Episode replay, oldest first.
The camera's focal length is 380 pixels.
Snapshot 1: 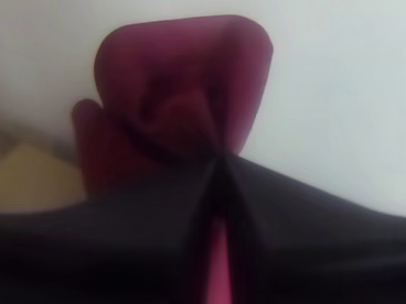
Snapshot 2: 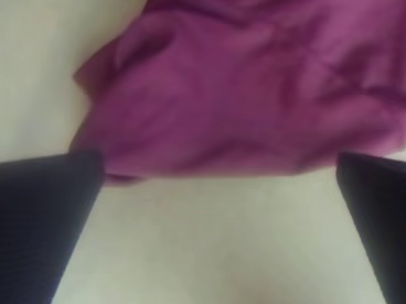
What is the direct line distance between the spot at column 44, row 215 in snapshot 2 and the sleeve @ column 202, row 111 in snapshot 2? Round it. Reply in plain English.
Roughly 15 cm in a straight line.
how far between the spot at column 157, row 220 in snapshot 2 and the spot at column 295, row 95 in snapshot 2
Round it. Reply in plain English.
Estimated: 12 cm.
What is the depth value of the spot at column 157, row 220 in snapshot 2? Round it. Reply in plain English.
24 cm or so.
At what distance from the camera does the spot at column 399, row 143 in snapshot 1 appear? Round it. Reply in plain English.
Somewhere near 52 cm.
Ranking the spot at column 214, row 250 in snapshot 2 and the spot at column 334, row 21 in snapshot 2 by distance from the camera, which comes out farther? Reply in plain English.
The spot at column 214, row 250 in snapshot 2 is further.
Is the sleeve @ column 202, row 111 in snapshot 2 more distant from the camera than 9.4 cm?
yes
